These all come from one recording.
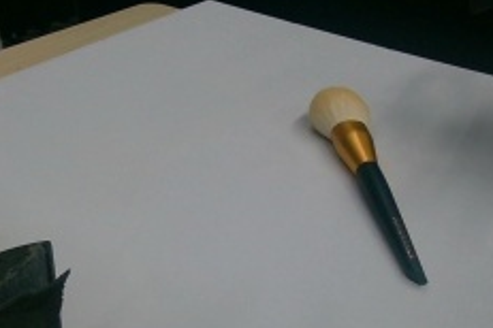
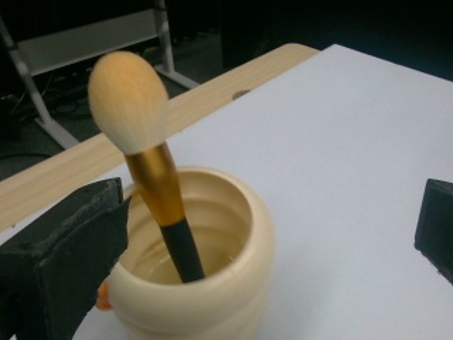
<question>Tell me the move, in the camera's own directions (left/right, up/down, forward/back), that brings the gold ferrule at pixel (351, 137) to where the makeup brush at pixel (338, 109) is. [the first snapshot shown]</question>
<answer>Left by 6 mm; up by 24 mm; forward by 16 mm.</answer>
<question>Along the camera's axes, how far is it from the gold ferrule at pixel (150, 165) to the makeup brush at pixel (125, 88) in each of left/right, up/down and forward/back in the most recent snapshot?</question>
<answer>Left by 10 mm; up by 38 mm; back by 10 mm.</answer>
